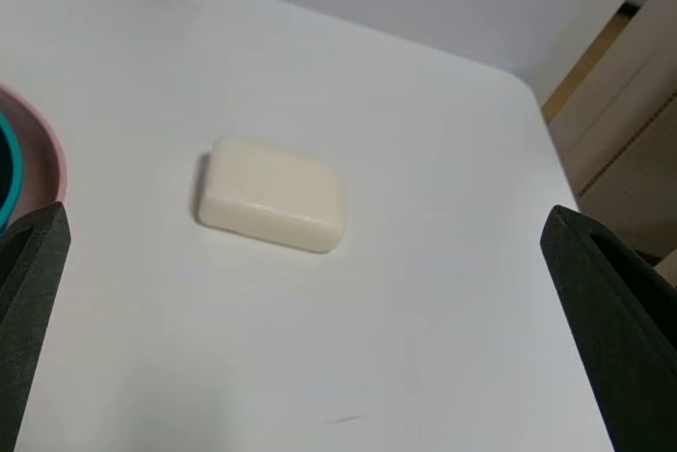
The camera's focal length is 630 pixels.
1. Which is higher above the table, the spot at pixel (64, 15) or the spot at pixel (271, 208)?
the spot at pixel (271, 208)
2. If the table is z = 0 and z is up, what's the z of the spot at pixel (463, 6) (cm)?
4 centimeters
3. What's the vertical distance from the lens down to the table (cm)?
28 centimeters
